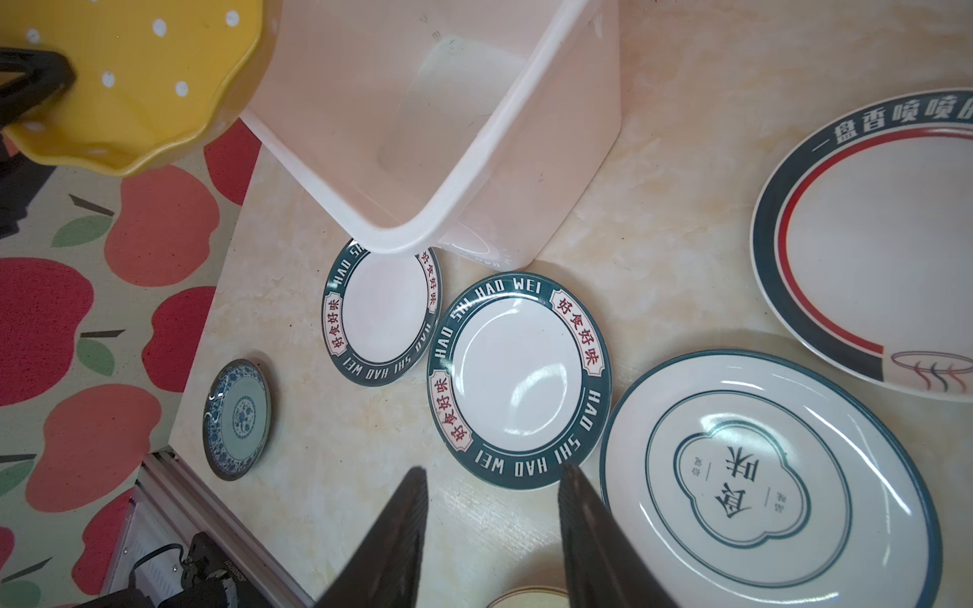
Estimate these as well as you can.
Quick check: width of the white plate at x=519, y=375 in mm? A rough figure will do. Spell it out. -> One hundred seventy-eight millimetres.
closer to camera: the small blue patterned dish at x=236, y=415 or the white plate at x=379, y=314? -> The white plate.
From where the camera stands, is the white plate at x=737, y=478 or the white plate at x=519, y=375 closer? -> The white plate at x=737, y=478.
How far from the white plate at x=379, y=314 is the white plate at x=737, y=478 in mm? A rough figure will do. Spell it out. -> Three hundred sixty-nine millimetres.
